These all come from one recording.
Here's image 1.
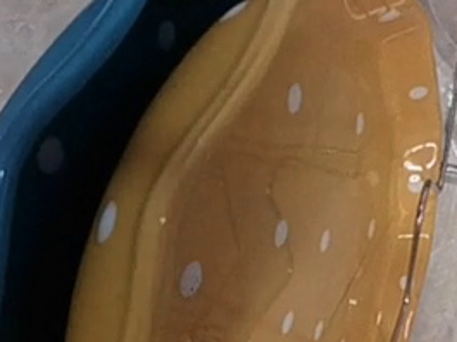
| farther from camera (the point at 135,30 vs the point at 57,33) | point at 57,33 |
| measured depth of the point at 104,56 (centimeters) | 10.3 |
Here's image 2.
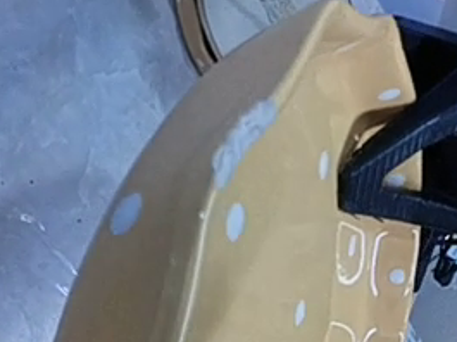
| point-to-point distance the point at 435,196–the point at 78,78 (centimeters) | 22.7 |
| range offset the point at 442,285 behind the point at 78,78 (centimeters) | 30.2 |
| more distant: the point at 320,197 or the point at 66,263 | point at 66,263 |
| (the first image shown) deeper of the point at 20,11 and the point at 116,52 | point at 20,11 |
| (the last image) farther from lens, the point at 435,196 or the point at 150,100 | point at 150,100 |
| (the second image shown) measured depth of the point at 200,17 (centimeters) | 40.1 |
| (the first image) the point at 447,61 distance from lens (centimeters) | 26.3 |
